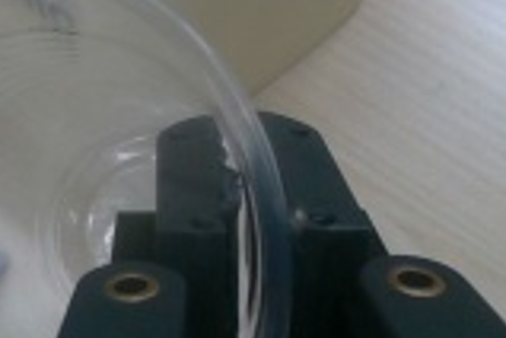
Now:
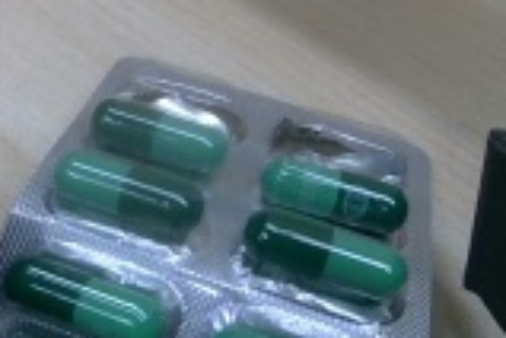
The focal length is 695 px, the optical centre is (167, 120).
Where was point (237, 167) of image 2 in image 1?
out of view
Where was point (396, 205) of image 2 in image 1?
out of view
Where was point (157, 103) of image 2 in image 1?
out of view
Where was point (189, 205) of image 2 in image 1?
out of view
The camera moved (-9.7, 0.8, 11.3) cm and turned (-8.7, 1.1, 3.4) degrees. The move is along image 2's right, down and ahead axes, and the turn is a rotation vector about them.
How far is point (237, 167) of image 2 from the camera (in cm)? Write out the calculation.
In image 1: out of view, so can't triangulate
Estimated depth ≈ 9.9 cm
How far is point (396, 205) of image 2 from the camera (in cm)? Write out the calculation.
In image 1: out of view, so can't triangulate
Estimated depth ≈ 9.5 cm
